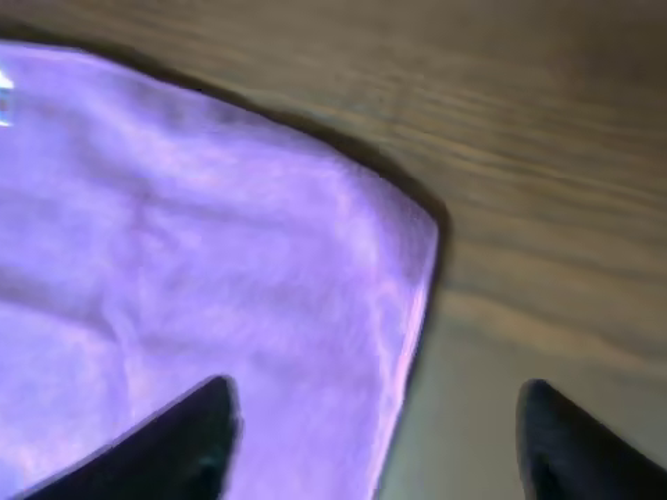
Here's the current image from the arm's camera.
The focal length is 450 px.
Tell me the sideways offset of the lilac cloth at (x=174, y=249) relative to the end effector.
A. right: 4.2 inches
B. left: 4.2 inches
B. left: 4.2 inches
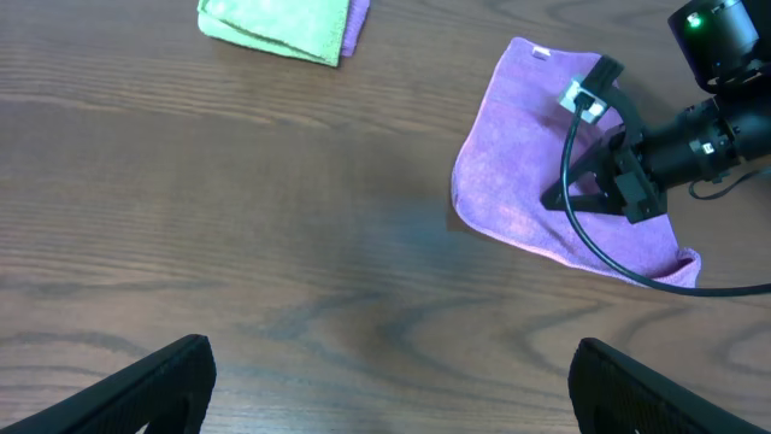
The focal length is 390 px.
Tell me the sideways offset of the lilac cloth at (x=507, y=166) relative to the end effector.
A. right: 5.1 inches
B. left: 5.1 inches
A. right: 5.1 inches
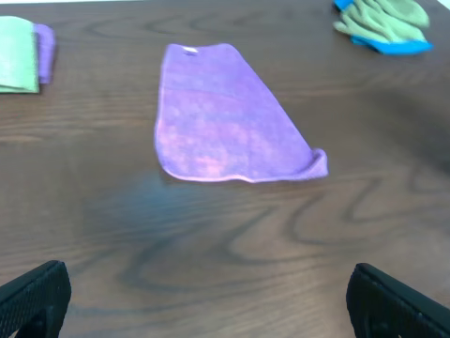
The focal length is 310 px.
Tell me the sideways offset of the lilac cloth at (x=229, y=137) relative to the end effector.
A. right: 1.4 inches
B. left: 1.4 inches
A. right: 1.4 inches
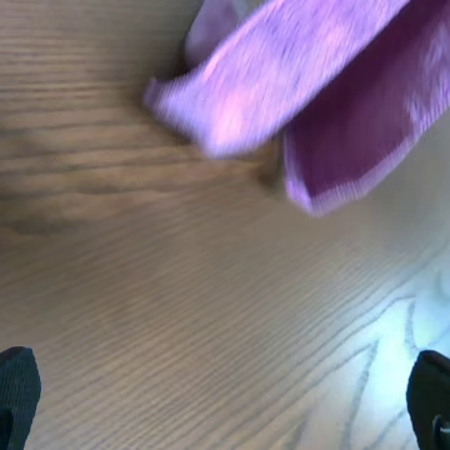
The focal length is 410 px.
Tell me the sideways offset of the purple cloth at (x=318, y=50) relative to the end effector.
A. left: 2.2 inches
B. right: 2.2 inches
B. right: 2.2 inches
